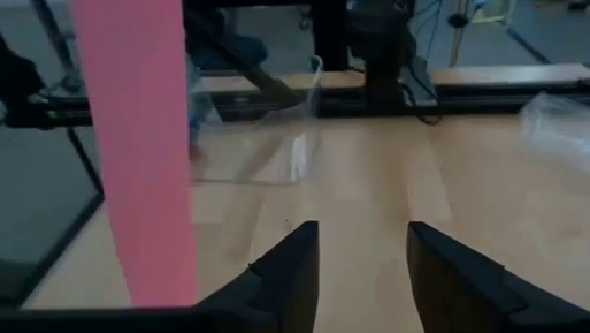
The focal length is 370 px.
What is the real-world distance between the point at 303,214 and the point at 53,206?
1729 mm

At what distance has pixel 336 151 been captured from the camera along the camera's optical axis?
52.2 centimetres

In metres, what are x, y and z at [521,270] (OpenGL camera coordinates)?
(0.214, -0.098, -0.334)

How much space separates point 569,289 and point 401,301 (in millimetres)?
151

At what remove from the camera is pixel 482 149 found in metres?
0.488

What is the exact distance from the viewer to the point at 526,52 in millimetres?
2681

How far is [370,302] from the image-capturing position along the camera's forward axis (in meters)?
0.329

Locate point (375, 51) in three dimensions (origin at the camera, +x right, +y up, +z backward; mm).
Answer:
(115, 162, -523)

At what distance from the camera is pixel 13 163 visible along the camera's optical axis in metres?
2.116

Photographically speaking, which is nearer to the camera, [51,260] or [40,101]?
[51,260]

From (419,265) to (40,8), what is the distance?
3.131 meters

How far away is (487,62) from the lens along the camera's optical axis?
8.553 ft

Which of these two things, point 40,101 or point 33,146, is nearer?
point 40,101

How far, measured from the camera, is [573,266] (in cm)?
32.8

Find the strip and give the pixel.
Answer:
[129,136]

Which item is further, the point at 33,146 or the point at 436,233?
the point at 33,146

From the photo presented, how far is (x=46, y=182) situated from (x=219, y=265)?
191.4 cm

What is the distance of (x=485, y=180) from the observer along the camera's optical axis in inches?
17.30
